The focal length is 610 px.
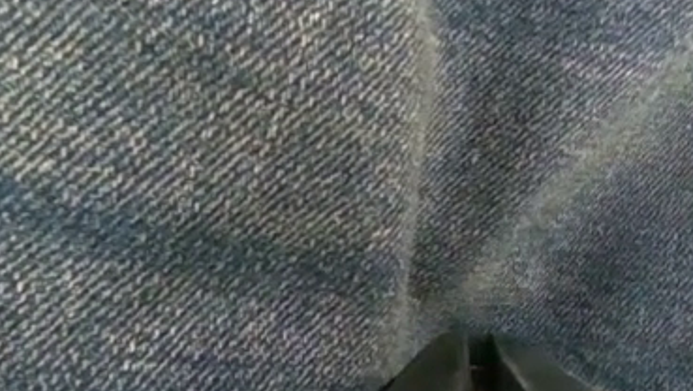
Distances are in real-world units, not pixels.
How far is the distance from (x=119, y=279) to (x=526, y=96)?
7.3cm

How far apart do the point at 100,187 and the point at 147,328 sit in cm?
2.2

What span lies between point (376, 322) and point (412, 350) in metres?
0.011

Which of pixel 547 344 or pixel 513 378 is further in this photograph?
pixel 547 344

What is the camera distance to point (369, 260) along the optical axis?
10.0 centimetres

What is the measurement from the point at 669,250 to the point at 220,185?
0.291 feet

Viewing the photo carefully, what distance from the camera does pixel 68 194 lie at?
0.296 feet

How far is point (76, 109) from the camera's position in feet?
0.296

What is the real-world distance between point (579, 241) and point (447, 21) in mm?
49

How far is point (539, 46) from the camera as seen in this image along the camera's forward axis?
106 mm

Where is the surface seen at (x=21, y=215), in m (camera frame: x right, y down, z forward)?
(-0.045, 0.003, 0.090)

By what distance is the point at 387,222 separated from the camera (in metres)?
0.099

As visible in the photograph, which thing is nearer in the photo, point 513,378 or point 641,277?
point 513,378

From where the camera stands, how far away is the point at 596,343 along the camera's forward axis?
0.115m

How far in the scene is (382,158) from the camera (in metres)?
0.098

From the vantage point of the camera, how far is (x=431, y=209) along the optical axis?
10.6cm

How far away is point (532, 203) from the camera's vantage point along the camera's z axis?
11.0 cm

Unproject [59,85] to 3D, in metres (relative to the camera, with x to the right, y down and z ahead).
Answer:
(-0.039, -0.015, 0.090)

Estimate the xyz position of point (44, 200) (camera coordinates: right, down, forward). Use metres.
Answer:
(-0.042, 0.001, 0.090)

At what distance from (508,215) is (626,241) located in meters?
0.029
